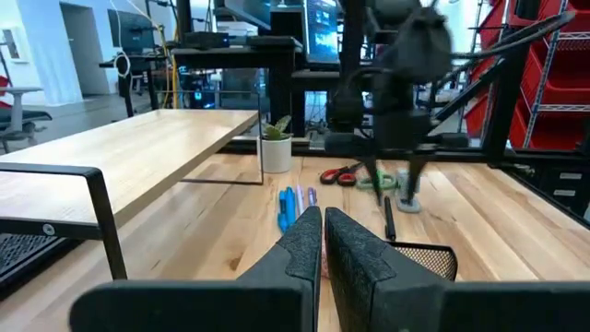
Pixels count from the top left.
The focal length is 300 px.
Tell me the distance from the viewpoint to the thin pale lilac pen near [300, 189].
Its depth is about 570 mm.
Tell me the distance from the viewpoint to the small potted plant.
Its depth is about 636 mm.
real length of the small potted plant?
That's around 108 mm.
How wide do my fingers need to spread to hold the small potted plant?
About 64 mm, judging by the image.
